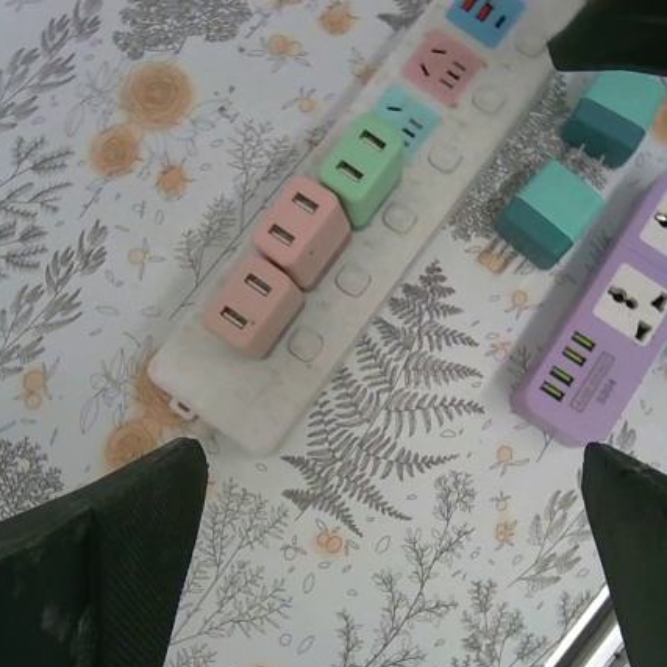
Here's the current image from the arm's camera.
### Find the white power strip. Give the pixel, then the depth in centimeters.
(331, 313), 32 cm

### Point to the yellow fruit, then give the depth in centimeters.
There isn't a yellow fruit in this view.

